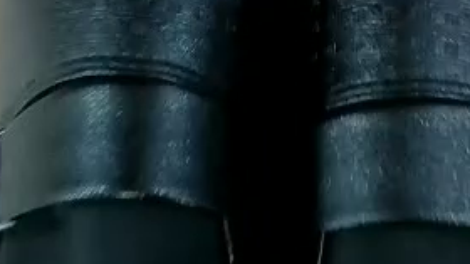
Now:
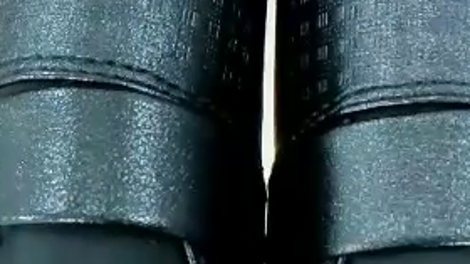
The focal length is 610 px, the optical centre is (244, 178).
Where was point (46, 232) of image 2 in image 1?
moved
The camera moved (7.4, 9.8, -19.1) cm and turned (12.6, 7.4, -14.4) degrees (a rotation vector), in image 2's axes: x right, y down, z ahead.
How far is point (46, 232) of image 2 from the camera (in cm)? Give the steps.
Same point in image 1: it moved, so can't triangulate
Depth: about 9.8 cm
